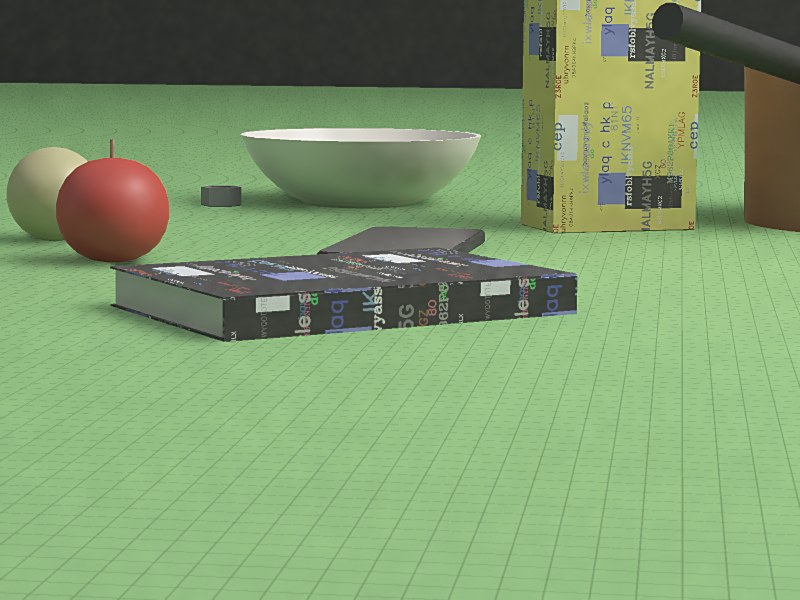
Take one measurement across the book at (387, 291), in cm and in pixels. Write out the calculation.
Physical span ≈ 21.5 cm
Opposite edges: (115, 307), (576, 280)
Span in pixels = √((576 − 115)² + (307 − 280)²) = 462 px
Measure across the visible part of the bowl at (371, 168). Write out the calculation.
Physical span ≈ 14.6 cm
Opposite edges: (259, 168), (462, 168)
Span in pixels = 462 − 259 = 203 px
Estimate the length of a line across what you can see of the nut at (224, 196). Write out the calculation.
Physical span ≈ 2.9 cm
Opposite edges: (201, 196), (241, 196)
Span in pixels = 241 − 201 = 40 px
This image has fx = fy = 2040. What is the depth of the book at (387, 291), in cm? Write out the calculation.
Distance from the camera = focal length × physical span ÷ span in pixels = 2040 × 21.5 ÷ 462 = 94.9 cm
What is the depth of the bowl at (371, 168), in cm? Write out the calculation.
Distance from the camera = focal length × physical span ÷ span in pixels = 2040 × 14.6 ÷ 203 = 146.7 cm
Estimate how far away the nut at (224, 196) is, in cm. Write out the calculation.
Distance from the camera = focal length × physical span ÷ span in pixels = 2040 × 2.9 ÷ 40 = 147.9 cm
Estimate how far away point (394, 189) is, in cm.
145.1
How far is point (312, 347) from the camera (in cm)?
84.4
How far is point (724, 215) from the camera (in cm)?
143.8
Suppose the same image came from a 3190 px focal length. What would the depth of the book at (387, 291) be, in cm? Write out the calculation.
Distance from the camera = focal length × physical span ÷ span in pixels = 3190 × 21.5 ÷ 462 = 148.5 cm
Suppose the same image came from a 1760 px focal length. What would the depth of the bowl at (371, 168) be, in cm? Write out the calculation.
Distance from the camera = focal length × physical span ÷ span in pixels = 1760 × 14.6 ÷ 203 = 126.6 cm
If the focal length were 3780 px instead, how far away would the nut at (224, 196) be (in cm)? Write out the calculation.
Distance from the camera = focal length × physical span ÷ span in pixels = 3780 × 2.9 ÷ 40 = 274.1 cm
